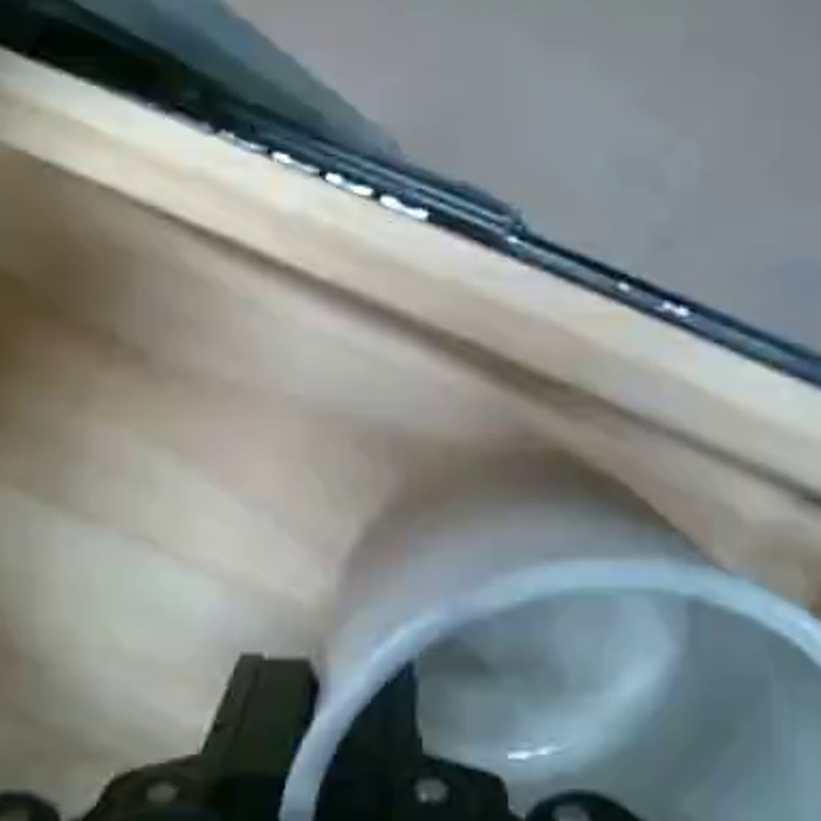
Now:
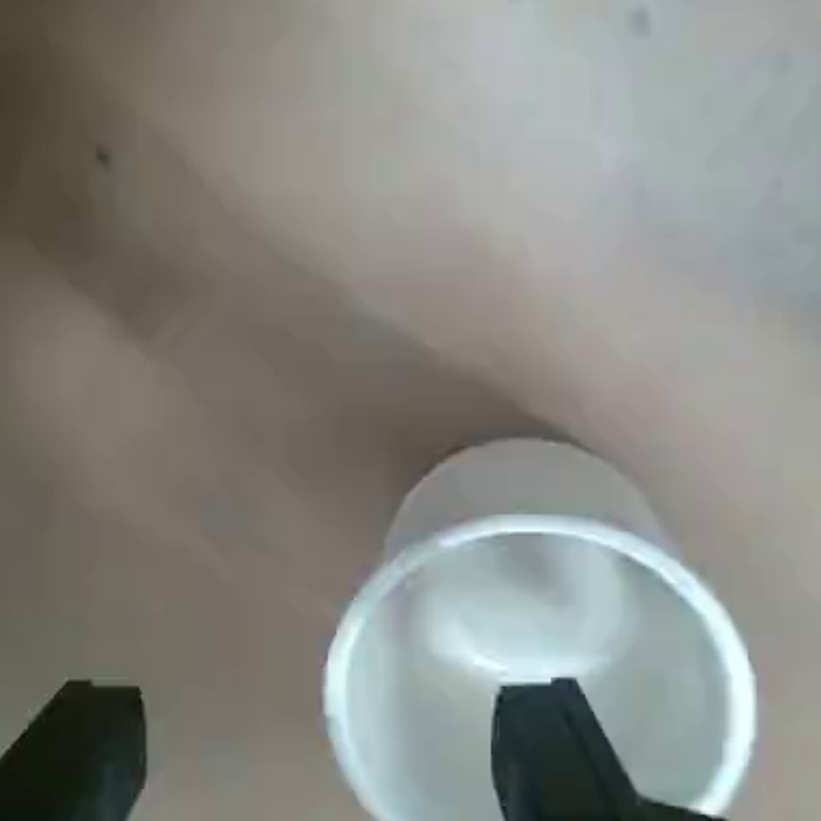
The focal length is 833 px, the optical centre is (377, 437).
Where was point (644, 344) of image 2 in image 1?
out of view
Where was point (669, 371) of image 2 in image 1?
out of view
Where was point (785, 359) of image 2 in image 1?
out of view
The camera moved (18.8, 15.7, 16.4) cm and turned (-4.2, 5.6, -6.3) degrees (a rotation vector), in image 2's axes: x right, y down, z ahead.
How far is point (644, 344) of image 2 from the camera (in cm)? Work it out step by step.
In image 1: out of view, so can't triangulate
Depth by eye ≈ 24.5 cm
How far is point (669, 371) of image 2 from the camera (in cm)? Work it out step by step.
In image 1: out of view, so can't triangulate
Depth by eye ≈ 24.6 cm
